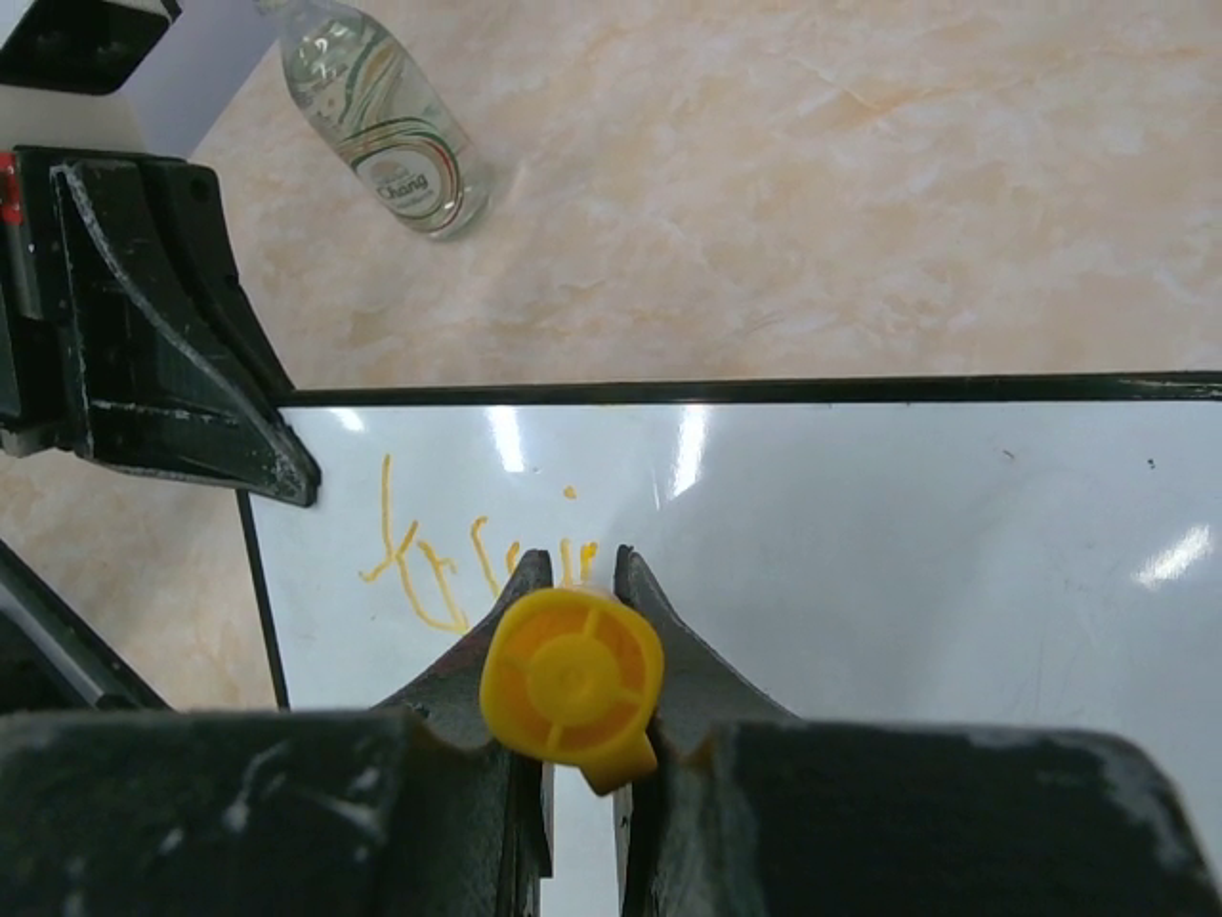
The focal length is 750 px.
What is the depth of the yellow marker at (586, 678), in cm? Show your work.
Actual span ≈ 1.7 cm
Endpoints: (545, 759), (623, 606)
Apparent span = √((623 − 545)² + (759 − 606)²) = 172 px
Distance from the camera = focal length × actual span ÷ apparent span = 750 × 1.7 ÷ 172 = 7.4 cm
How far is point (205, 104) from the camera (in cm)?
67.9
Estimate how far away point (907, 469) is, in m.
0.172
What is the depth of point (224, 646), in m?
0.411
